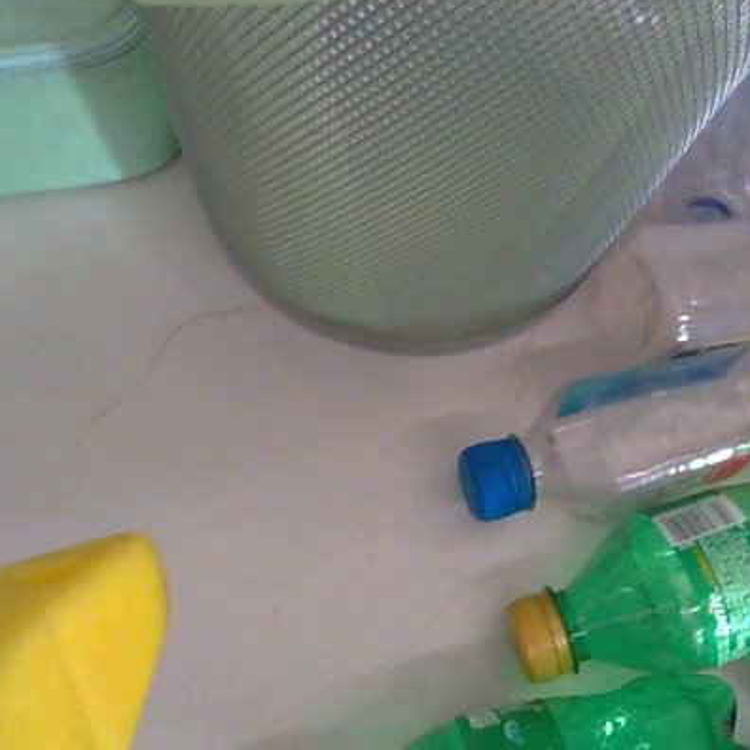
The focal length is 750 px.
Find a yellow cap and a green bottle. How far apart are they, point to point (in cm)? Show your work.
Yellow cap: pixel (538, 631), depth ~ 26.8 cm
Green bottle: pixel (690, 588), depth ~ 26.5 cm
Gap in the image plane ~ 5.6 cm
Depth gap = 26.8 - 26.5 = 0.3 cm
Total distance = sqrt(gap in the image plane**2 + depth gap**2) = sqrt(5.6**2 + 0.3**2) = 5.6 cm
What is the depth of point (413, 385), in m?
0.338
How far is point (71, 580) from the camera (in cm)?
7.8
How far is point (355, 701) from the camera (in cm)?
27.4
